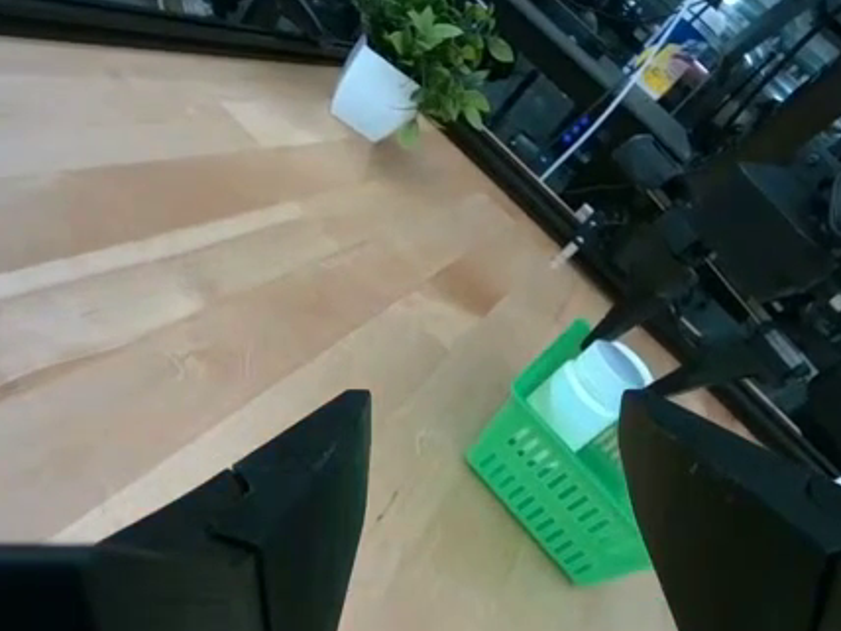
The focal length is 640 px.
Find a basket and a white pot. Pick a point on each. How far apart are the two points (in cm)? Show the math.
Basket: at (559, 488), depth ≈ 31.1 cm
White pot: at (374, 107), depth ≈ 55.7 cm
Difference in the image plane ≈ 28.4 cm
Depth difference = 55.7 − 31.1 = 24.6 cm
Total distance = √(difference in the image plane² + depth difference²) = √(28.4² + 24.6²) = 37.6 cm
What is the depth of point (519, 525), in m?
0.336
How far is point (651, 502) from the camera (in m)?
0.090
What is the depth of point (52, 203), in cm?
28.2
